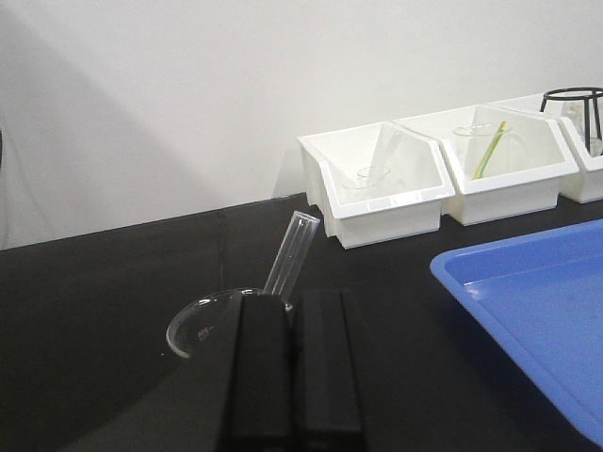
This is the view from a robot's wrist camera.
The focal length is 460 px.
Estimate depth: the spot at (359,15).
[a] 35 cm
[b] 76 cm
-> [b] 76 cm
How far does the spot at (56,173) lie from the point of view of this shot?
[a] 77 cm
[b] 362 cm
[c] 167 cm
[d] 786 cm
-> [a] 77 cm
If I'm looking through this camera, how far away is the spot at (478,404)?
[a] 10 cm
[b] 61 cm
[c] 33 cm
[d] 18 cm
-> [c] 33 cm
